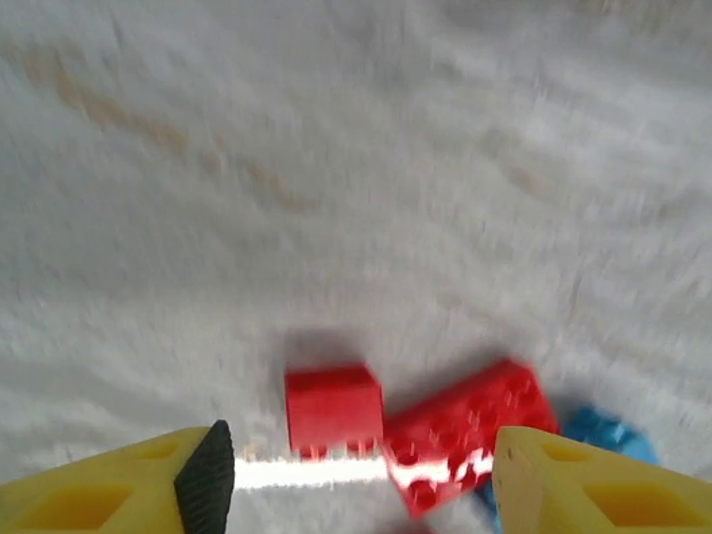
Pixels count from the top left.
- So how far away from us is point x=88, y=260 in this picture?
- 18.9 cm
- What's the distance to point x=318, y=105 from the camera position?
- 20.0 cm
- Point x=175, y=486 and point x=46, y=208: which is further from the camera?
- point x=46, y=208
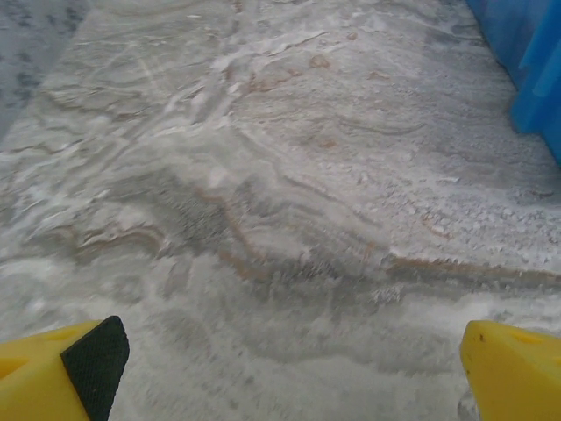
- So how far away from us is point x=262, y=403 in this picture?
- 13.5 cm
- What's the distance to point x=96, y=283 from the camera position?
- 17.7 cm
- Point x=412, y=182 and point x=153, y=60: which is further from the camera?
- point x=153, y=60
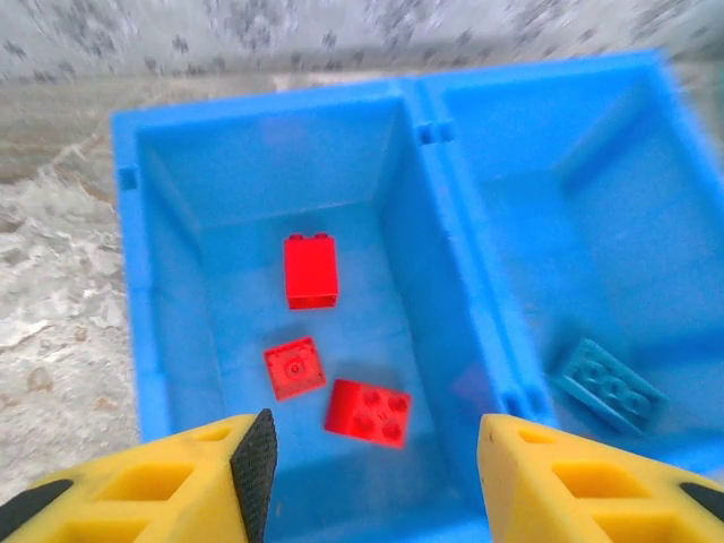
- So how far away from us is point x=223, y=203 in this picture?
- 27.7 cm
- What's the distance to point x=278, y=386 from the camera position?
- 27.1 cm
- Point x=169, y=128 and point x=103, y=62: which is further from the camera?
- point x=103, y=62
